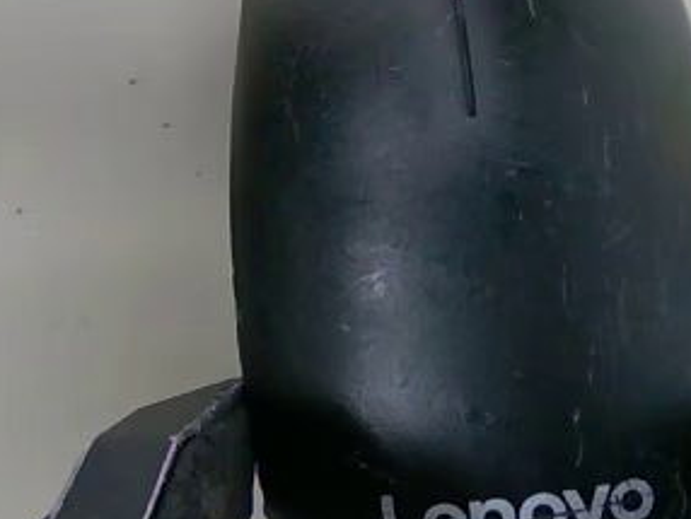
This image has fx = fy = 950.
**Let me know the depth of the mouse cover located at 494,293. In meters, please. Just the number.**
0.088

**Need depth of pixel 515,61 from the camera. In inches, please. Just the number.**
3.9

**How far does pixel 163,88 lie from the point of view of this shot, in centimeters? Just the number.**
14.6

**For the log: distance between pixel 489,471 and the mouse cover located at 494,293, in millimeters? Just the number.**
17

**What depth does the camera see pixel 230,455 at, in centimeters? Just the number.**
8.9

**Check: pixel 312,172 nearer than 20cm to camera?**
Yes.

